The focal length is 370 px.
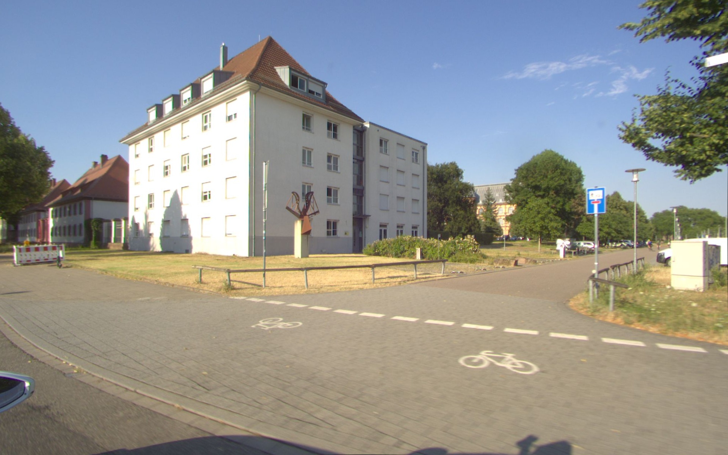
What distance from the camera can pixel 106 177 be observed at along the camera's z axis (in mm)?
55498

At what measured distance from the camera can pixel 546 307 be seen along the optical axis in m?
8.90

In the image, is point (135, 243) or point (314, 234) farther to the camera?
point (135, 243)

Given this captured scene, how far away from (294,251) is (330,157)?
10.3 meters

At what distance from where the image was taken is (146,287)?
38.6ft

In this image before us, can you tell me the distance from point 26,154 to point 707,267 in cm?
3600

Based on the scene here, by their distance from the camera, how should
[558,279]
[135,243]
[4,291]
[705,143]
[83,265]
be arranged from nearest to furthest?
[705,143] < [4,291] < [558,279] < [83,265] < [135,243]

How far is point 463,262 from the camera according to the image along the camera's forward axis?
2522 cm

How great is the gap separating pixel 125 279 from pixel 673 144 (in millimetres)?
17615

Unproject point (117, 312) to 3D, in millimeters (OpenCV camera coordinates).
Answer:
(-5217, 1582, 7864)

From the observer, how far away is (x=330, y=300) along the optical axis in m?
9.32

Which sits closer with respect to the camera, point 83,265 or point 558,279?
point 558,279

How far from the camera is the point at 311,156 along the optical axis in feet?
99.1

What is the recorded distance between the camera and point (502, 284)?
45.1 feet

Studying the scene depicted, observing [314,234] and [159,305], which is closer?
[159,305]

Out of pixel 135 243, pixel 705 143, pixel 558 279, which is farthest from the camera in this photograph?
pixel 135 243

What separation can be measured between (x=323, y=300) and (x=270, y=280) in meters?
4.29

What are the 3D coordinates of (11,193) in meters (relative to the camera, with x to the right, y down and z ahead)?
(-24.04, -2.65, 25.39)

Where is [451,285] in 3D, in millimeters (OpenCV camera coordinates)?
(3017, 1709, 12922)

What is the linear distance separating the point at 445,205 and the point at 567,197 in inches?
881

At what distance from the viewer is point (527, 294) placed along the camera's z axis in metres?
11.3

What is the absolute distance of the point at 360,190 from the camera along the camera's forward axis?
1400 inches

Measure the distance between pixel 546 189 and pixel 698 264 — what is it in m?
61.2
